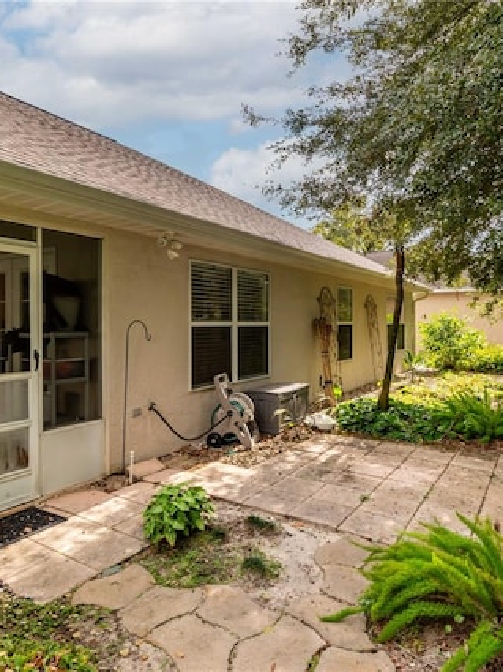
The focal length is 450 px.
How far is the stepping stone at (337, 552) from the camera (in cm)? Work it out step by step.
Endpoints: (315, 552), (367, 554)
Actual size ≈ 33.9 cm
Size in pixels = √((367 − 315)² + (554 − 552)²) = 52 px
Depth = focal length × actual size ÷ size in pixels = 450 × 33.9 ÷ 52 = 293.4 cm
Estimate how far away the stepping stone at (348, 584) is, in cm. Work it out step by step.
Endpoints: (322, 584), (367, 584)
Actual size ≈ 26.1 cm
Size in pixels = 367 − 322 = 45 px
Depth = focal length × actual size ÷ size in pixels = 450 × 26.1 ÷ 45 = 261.0 cm
